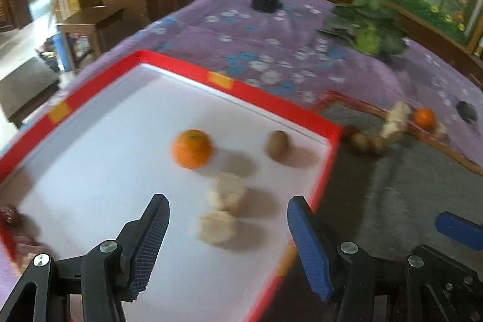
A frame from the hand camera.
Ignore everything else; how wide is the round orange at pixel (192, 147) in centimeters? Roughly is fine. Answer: Roughly 3 centimetres
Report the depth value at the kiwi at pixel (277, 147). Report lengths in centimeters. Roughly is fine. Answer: Roughly 20 centimetres
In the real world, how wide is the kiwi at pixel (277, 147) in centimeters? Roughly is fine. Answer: Roughly 2 centimetres
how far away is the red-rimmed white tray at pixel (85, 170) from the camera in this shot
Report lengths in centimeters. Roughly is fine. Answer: Roughly 19 centimetres
